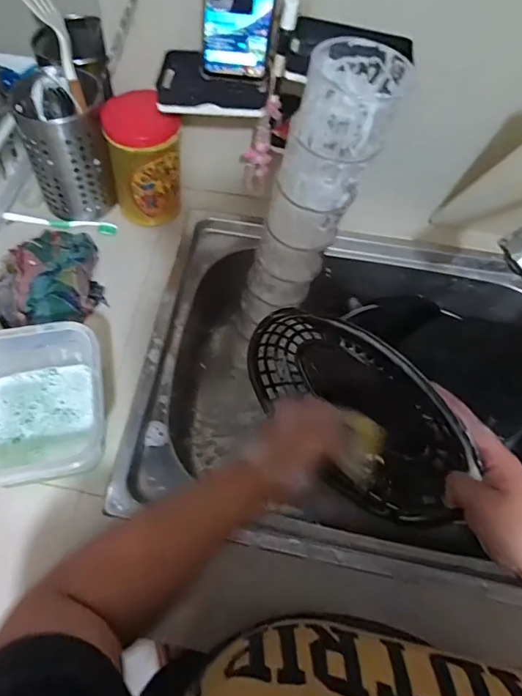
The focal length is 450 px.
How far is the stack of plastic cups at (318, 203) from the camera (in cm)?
45.9
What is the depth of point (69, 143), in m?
0.58
